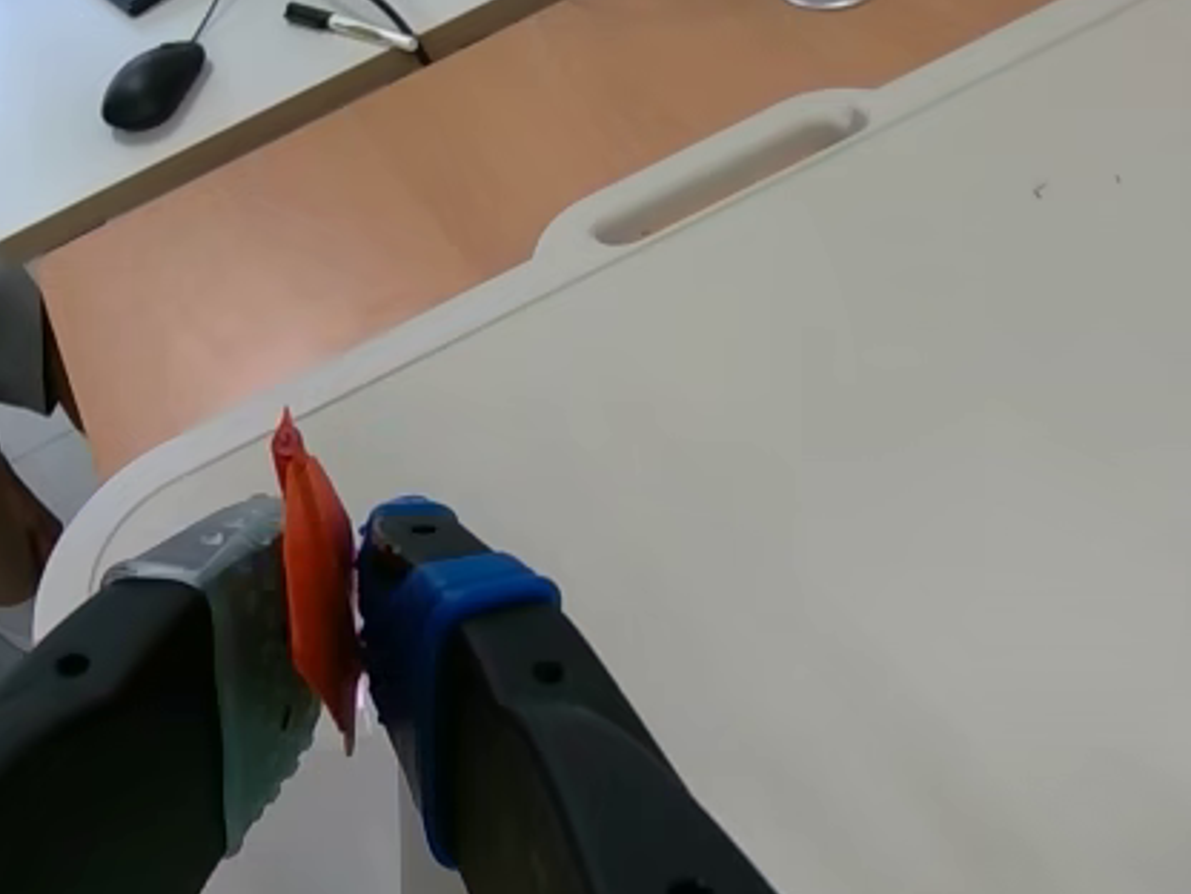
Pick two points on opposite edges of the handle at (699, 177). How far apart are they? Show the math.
Physical size ≈ 12.4 cm
Endpoints: (543, 253), (867, 96)
Apparent size = √((867 - 543)² + (253 - 96)²) = 360 px
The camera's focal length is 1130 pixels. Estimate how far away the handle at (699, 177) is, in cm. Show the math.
Depth = focal length × physical size / apparent size = 1130 × 12.4 / 360 = 38.9 cm
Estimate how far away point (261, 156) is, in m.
0.800
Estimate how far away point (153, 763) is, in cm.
9.2
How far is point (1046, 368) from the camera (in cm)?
30.4
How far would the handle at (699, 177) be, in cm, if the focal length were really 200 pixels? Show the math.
Depth = focal length × physical size / apparent size = 200 × 12.4 / 360 = 6.9 cm
